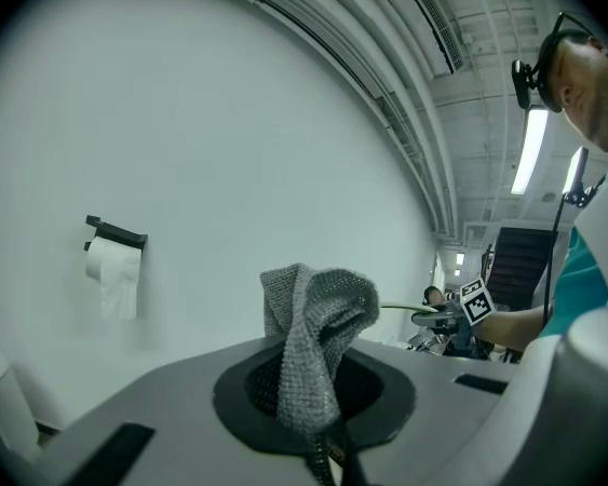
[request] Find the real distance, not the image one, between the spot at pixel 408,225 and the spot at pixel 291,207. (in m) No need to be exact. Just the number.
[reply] 1.55
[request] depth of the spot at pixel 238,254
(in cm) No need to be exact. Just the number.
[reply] 58
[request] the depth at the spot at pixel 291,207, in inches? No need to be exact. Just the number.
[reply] 28
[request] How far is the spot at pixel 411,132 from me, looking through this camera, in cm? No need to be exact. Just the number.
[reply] 115
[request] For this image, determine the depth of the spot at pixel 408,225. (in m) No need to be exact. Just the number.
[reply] 1.65
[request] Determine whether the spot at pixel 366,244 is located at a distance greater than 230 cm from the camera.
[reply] no
